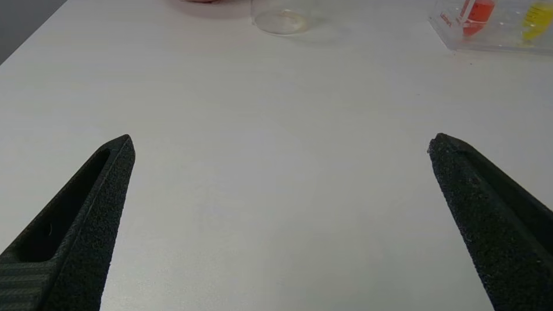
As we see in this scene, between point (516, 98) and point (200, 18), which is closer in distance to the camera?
point (516, 98)

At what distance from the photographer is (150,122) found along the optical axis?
32.1cm

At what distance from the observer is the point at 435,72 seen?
416 mm

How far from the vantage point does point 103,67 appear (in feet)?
1.231

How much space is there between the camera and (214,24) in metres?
0.460

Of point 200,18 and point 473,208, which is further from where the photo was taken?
point 200,18

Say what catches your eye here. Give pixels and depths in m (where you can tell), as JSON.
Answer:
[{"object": "red tube", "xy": [480, 7], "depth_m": 0.454}, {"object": "beaker", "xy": [284, 0]}]

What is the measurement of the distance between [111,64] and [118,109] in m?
0.078

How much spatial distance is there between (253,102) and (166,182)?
122mm

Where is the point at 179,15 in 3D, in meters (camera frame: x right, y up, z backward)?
(-0.123, 0.178, -0.469)

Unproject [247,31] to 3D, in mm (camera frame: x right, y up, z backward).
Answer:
(-36, 151, -453)

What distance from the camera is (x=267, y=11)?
1.590 ft

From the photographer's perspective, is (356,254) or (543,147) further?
(543,147)

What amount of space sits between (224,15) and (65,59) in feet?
0.652

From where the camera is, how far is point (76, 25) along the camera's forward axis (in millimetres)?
432

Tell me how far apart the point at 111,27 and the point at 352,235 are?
14.60 inches

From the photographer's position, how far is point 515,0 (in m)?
0.472

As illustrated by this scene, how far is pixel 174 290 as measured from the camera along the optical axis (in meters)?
0.212
